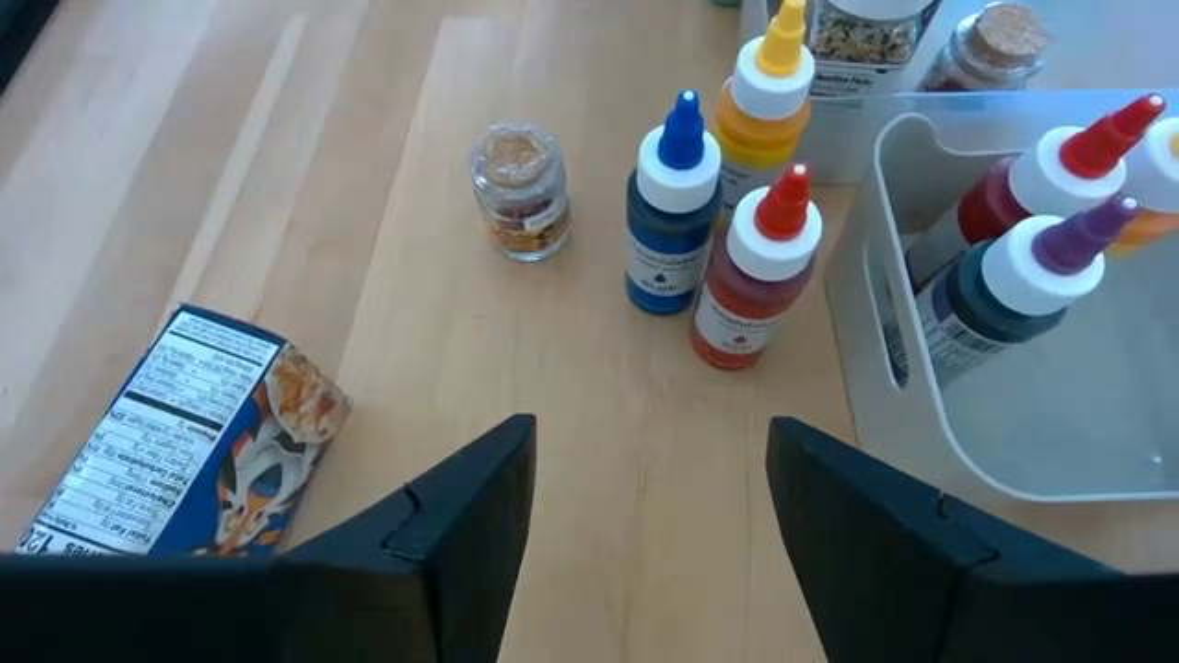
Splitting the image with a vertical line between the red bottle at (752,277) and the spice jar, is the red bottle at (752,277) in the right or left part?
right
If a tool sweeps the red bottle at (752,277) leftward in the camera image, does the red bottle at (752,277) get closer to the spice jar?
yes
